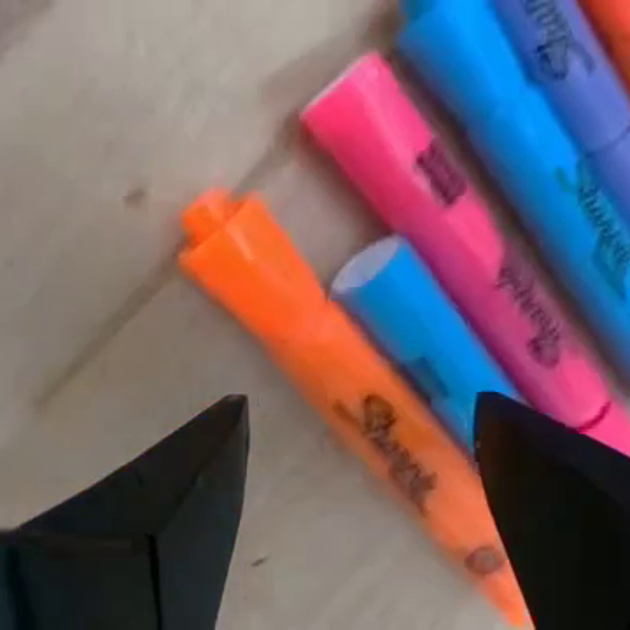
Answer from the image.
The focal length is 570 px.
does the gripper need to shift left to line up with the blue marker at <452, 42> no
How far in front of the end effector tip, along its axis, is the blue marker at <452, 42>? Around 0.8 in forward.
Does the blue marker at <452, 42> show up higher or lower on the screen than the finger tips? In the camera image, the blue marker at <452, 42> appears higher than the finger tips.
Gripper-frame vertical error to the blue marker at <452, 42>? You'd move 2.6 in up.
